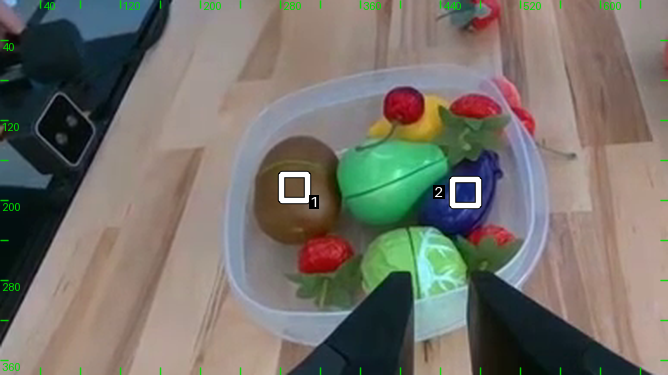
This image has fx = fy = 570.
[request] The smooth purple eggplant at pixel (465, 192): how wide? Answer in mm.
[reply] 29 millimeters.
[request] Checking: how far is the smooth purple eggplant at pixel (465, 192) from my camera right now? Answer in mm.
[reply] 286 millimeters.
